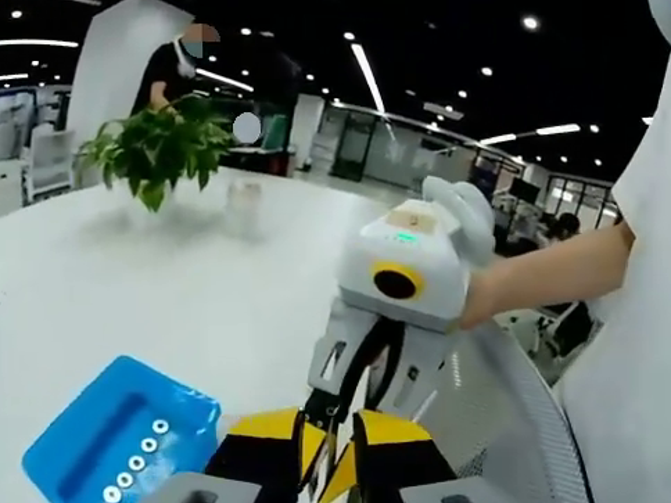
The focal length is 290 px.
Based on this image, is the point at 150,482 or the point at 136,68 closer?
the point at 150,482

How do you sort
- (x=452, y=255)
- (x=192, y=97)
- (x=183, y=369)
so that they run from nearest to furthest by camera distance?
1. (x=452, y=255)
2. (x=183, y=369)
3. (x=192, y=97)

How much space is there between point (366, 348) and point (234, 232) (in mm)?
586

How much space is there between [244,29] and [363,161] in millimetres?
3150

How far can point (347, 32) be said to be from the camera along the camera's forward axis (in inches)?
113.00

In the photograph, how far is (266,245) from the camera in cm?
67.8

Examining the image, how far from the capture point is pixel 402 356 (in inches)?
6.35

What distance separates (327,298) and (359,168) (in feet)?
16.600

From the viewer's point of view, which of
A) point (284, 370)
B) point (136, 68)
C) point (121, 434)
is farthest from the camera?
point (136, 68)

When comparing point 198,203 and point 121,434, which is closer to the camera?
point 121,434

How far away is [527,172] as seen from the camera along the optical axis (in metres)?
4.738

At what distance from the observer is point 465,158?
190.53 inches

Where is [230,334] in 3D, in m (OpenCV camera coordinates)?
(-0.142, 0.112, 0.368)

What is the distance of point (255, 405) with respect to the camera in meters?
0.273

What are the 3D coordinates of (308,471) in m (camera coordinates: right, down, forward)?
(-0.015, 0.121, 0.127)

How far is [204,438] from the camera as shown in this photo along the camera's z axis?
185 mm

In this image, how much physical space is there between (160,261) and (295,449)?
53.3 cm

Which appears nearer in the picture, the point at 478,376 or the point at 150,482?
the point at 150,482

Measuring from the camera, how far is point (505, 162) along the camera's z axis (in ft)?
15.511

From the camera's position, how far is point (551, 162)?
450.0 cm

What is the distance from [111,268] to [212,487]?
21.13 inches

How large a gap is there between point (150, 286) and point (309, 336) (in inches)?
10.95

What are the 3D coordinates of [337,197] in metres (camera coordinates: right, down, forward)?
(0.011, -0.271, 1.453)
